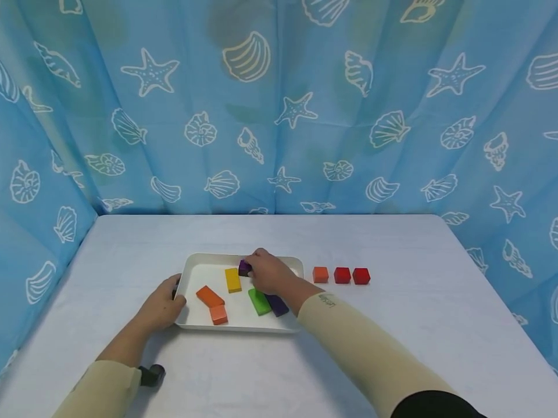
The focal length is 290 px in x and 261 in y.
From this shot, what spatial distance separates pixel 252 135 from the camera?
2.189 ft

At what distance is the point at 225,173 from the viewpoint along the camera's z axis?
748 millimetres

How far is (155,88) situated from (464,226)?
92.8cm

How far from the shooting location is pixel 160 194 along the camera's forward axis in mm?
774

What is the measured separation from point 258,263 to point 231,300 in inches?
4.52

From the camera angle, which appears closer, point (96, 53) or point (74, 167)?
point (96, 53)

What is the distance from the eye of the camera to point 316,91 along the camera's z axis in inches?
23.91

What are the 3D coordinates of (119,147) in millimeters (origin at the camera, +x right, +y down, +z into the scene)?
(-388, -165, 681)

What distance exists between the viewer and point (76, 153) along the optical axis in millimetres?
692

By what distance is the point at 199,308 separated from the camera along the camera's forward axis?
0.590 metres

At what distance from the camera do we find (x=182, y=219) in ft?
2.592

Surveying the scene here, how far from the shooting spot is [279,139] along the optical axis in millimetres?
678

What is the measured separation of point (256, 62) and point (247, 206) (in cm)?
43.0

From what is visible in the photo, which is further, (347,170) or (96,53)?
(347,170)

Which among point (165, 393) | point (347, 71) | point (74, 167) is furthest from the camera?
point (74, 167)

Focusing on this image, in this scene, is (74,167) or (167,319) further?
(74,167)

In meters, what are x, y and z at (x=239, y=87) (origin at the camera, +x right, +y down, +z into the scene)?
(-0.082, -0.274, 0.584)

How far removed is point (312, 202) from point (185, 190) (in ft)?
1.151

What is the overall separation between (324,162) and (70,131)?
613mm

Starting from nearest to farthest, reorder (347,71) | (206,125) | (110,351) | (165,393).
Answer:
1. (110,351)
2. (165,393)
3. (347,71)
4. (206,125)

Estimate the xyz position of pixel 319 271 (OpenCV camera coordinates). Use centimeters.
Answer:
(9.2, 16.2, 67.5)

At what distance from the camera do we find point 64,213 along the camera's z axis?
24.41 inches

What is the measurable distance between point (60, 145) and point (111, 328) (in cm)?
50.0
